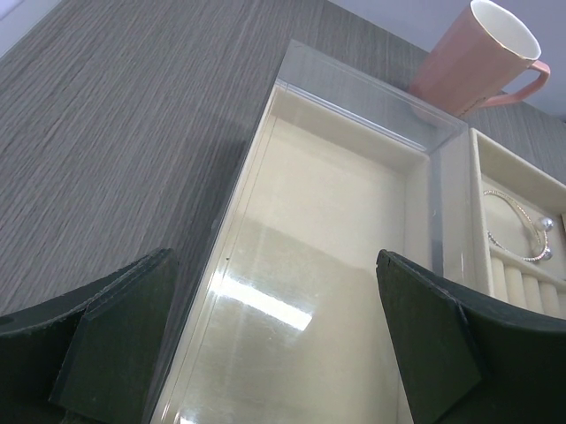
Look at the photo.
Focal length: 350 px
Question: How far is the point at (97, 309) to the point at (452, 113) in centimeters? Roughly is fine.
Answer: 39 cm

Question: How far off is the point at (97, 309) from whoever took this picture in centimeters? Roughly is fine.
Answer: 8 cm

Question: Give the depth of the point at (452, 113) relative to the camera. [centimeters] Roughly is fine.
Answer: 38 cm

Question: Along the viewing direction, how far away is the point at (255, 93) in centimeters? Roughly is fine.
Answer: 33 cm

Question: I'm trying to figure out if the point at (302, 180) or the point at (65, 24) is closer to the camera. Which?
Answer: The point at (302, 180)

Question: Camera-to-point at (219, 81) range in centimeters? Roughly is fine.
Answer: 32 cm

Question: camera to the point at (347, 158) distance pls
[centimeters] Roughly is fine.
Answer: 27 cm

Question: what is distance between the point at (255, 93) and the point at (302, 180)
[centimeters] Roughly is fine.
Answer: 13 cm

